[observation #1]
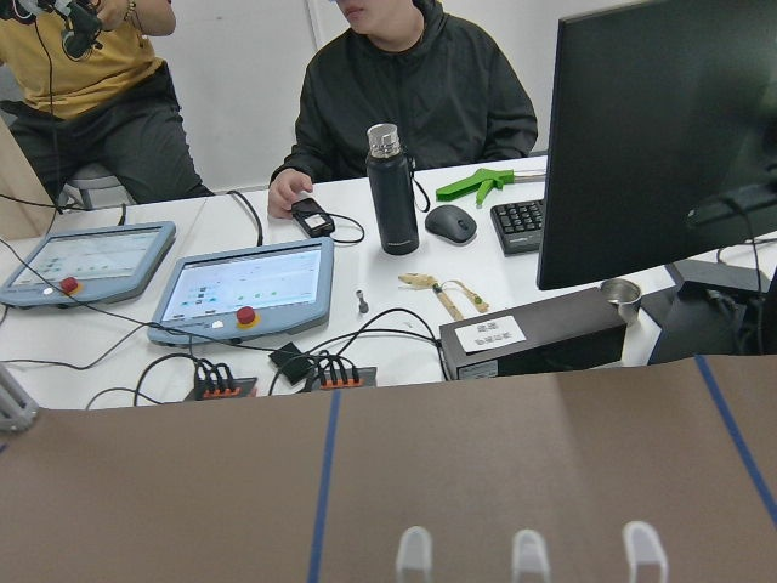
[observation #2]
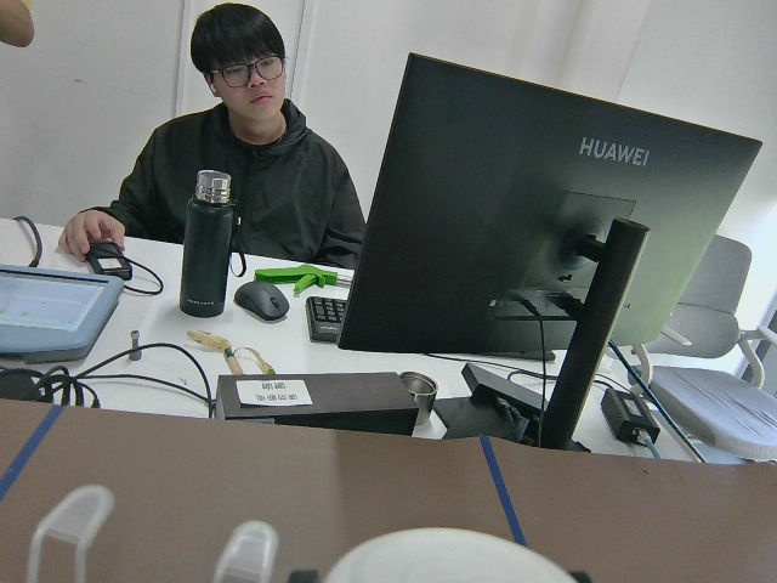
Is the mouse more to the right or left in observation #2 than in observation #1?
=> left
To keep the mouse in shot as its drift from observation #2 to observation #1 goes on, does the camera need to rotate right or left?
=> right
